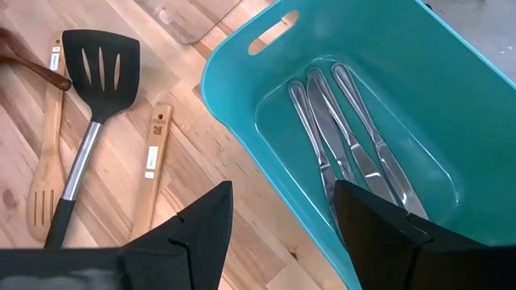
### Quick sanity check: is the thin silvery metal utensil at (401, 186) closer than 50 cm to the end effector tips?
Yes.

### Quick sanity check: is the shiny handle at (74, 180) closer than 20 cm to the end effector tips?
No.

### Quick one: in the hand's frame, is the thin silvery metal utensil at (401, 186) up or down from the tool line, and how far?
Down by 8.9 cm.

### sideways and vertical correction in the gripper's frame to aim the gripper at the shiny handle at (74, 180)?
Left by 25.8 cm and down by 10.5 cm.

